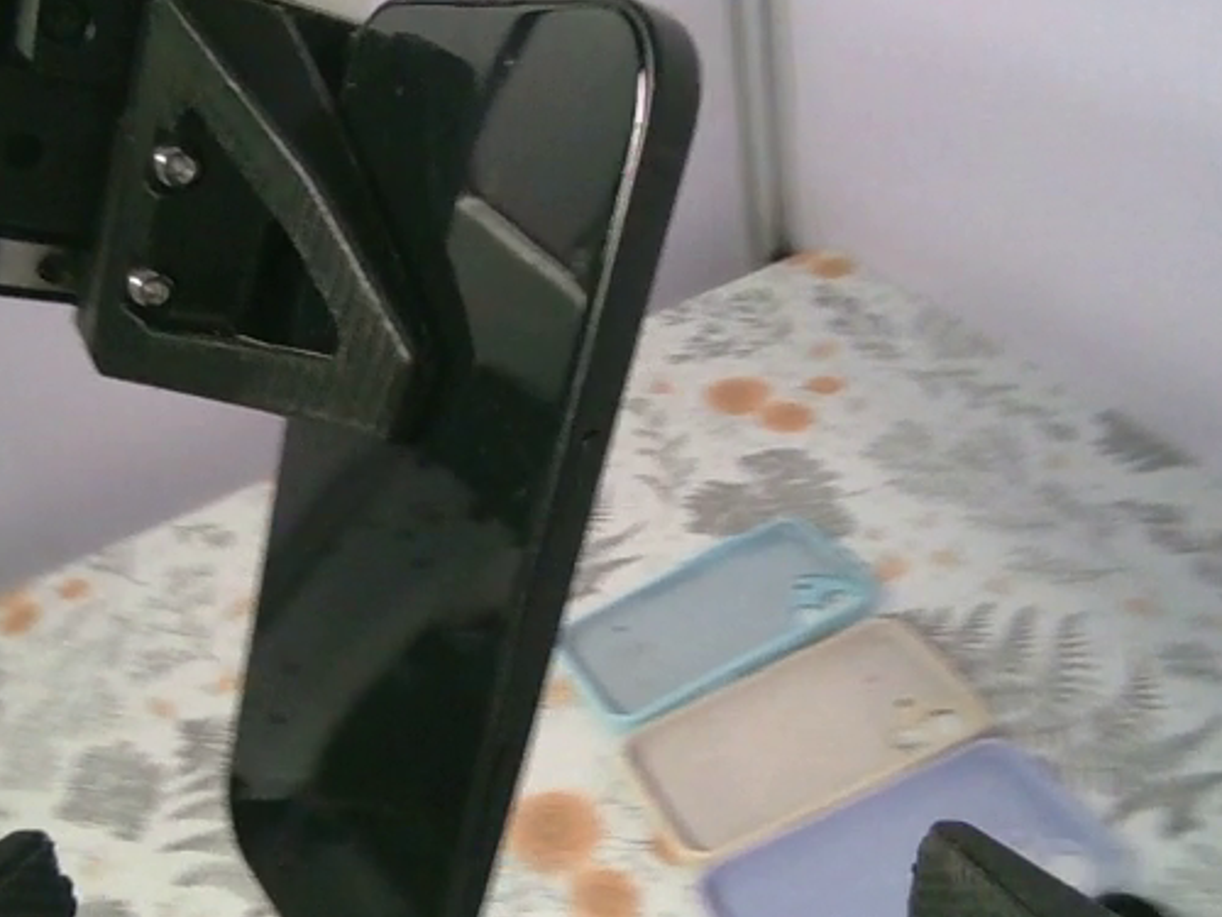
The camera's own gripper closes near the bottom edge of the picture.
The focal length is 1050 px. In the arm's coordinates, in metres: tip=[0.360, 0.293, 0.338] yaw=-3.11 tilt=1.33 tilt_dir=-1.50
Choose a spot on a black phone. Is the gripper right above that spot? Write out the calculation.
Black phone: pixel (514, 96)
Spot straight below the gripper: below the image
Gap right in the image ≈ 0.009 m
Gap up in the image ≈ 0.078 m
Image right, in the arm's axes = (cos(yaw), sin(yaw)) = (cos(-3.11), sin(-3.11)) = (-1.000, -0.032)
Image up, in the arm's axes = (-sin(yaw), cos(yaw)) = (0.032, -1.000)
Move = gap right · image right + gap up · image up = 0.009 · (-1.000, -0.032) + 0.078 · (0.032, -1.000) = (-0.007, -0.078) m
Target = tip + move = (0.360, 0.293) + (-0.007, -0.078) = (0.353, 0.215) m
Length of the move = √((-0.007)² + (-0.078)²) = 0.078 m
Lined up (within 0.02 m)? 0.078 ≥ 0.02, so no
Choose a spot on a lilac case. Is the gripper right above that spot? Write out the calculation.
Lilac case: pixel (807, 893)
Spot straight below the gripper: below the image
Gap right in the image ≈ 0.065 m
Gap up in the image ≈ 0.180 m
Image right, in the arm's axes = (cos(yaw), sin(yaw)) = (cos(-3.11), sin(-3.11)) = (-1.000, -0.032)
Image up, in the arm's axes = (-sin(yaw), cos(yaw)) = (0.032, -1.000)
Move = gap right · image right + gap up · image up = 0.065 · (-1.000, -0.032) + 0.180 · (0.032, -1.000) = (-0.059, -0.182) m
Target = tip + move = (0.360, 0.293) + (-0.059, -0.182) = (0.301, 0.111) m
Length of the move = √((-0.059)² + (-0.182)²) = 0.191 m
Lined up (within 0.02 m)? 0.191 ≥ 0.02, so no
